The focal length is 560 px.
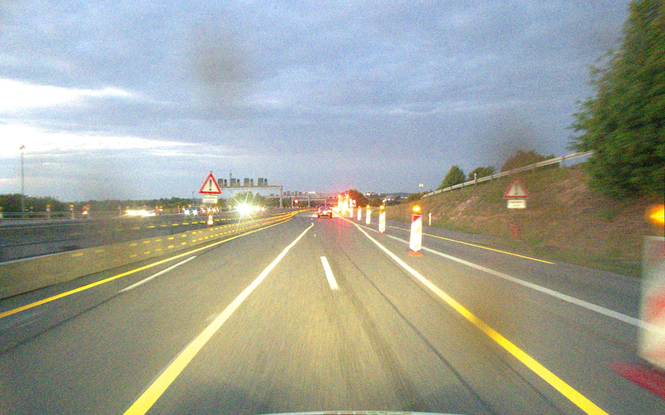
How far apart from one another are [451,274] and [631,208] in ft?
42.7

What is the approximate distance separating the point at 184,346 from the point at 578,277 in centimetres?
929

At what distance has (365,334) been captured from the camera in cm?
657

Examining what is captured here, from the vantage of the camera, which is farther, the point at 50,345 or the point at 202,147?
the point at 202,147

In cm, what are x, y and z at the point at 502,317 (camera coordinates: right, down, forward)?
(226, 149, 768)

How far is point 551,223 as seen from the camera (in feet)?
93.9

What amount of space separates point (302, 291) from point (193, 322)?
2.90 meters

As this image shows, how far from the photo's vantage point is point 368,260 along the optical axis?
1540 centimetres

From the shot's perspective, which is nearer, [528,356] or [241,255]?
[528,356]

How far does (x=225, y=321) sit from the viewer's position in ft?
24.1

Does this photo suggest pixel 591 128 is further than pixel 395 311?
Yes

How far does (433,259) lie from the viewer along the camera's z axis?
16.1 m

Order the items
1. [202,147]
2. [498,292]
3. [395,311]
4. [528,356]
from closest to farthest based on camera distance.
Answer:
1. [528,356]
2. [395,311]
3. [498,292]
4. [202,147]

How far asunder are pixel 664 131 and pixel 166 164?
2097cm

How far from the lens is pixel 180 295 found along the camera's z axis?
30.9 feet

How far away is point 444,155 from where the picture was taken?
17.9 metres

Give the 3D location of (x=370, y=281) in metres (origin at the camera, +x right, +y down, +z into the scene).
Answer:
(0.65, 1.48, 11.25)

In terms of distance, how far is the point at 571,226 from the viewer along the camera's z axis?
24.8 meters

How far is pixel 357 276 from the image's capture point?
1202 centimetres

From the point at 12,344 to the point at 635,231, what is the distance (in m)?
20.1

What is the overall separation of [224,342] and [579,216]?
22591 millimetres

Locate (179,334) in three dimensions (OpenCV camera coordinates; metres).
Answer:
(-1.85, 1.45, 6.52)

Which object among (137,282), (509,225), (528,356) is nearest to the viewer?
(528,356)
